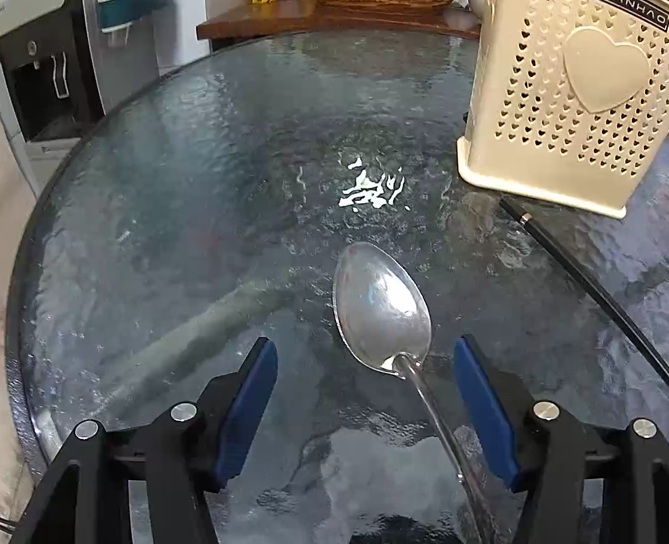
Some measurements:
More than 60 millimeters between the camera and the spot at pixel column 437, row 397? yes
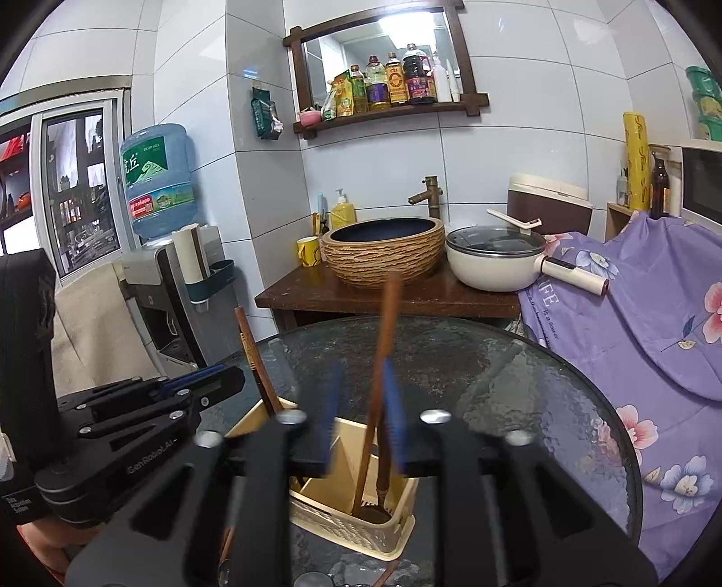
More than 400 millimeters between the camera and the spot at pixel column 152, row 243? yes
